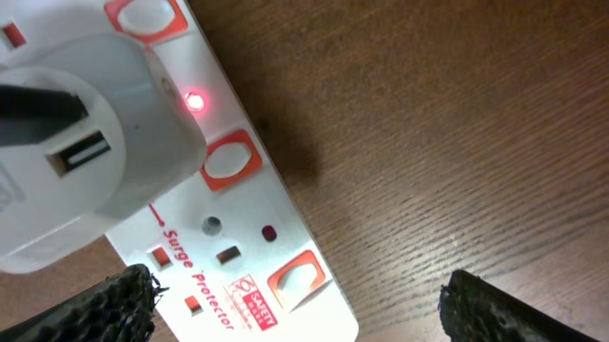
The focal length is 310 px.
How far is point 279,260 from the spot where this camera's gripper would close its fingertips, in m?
0.025

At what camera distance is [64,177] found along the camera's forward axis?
74mm

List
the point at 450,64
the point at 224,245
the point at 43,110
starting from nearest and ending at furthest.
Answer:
the point at 43,110 → the point at 224,245 → the point at 450,64

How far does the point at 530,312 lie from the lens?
0.066 metres

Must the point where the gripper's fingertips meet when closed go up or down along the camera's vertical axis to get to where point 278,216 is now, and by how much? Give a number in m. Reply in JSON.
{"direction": "up", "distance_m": 0.017}

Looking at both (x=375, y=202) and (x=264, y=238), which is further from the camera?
(x=375, y=202)

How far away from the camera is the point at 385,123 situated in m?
0.140

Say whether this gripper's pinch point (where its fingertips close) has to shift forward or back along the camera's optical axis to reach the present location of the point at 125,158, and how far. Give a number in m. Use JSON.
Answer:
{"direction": "back", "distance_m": 0.019}

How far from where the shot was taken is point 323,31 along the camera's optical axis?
0.132 m

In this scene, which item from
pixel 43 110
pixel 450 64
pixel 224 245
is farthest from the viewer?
pixel 450 64

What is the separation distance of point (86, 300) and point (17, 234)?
26mm

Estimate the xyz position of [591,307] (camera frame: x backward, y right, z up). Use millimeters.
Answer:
(-168, 158, -75)

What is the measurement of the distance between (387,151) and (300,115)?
0.044 metres

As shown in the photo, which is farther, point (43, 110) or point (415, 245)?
point (415, 245)

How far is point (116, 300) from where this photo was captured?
0.252ft

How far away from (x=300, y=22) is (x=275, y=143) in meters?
0.053

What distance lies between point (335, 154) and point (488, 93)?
77 mm

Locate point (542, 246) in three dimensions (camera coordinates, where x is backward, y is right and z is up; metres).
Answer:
(-0.159, 0.125, -0.040)

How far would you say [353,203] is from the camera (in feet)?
0.475

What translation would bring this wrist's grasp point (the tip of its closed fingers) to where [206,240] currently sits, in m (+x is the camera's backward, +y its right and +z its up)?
(-0.019, -0.035, 0.009)

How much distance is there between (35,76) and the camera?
6.9 cm

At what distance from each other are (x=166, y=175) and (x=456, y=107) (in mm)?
127

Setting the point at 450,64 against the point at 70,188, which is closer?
the point at 70,188

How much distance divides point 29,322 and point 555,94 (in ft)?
0.674

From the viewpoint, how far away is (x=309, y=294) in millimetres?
123

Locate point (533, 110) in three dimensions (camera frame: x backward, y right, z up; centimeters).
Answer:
(-14.6, 11.1, 2.9)

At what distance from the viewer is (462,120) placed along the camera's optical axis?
0.471ft
